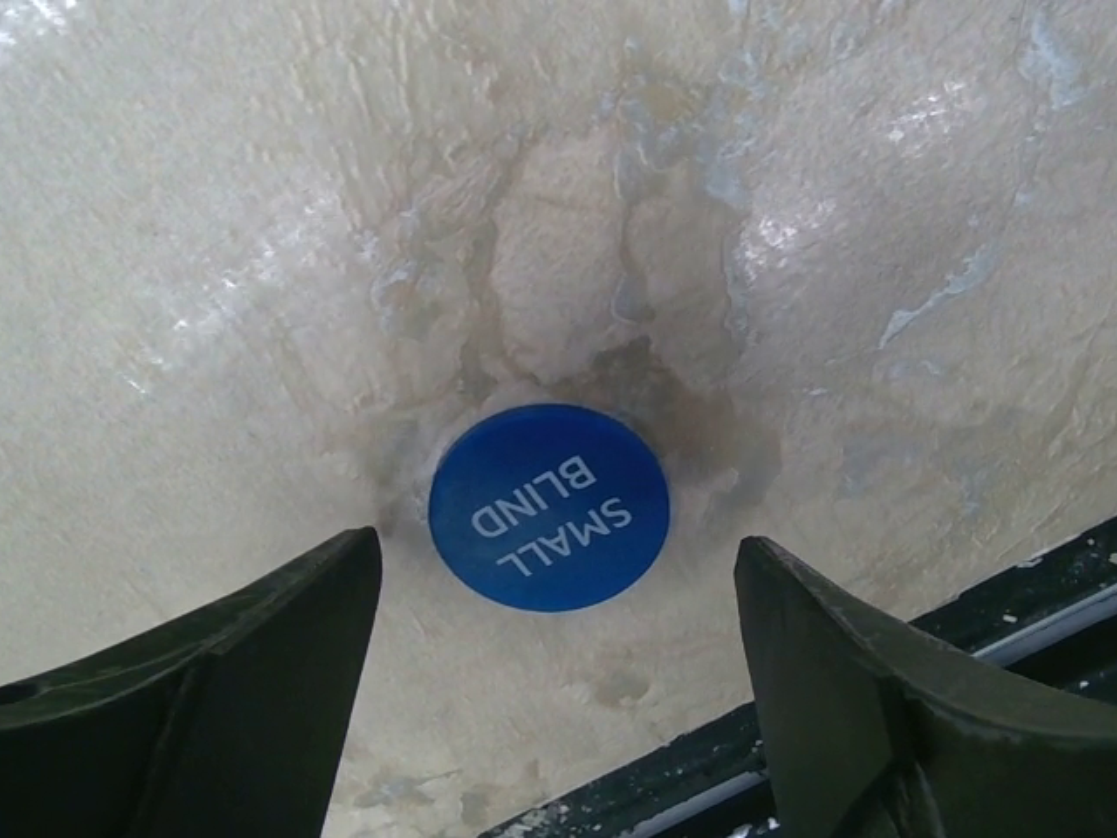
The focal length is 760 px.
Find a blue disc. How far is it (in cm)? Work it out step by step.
Pixel: (550, 510)
Endpoints: (430, 508), (669, 508)
Span in pixels = 669 - 430 = 239 px
Physical span ≈ 4.8 cm
Depth = focal length × physical span / span in pixels = 760 × 4.8 / 239 = 15.3 cm
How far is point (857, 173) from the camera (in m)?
0.127
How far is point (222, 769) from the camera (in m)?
0.084
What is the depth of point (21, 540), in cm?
15.4
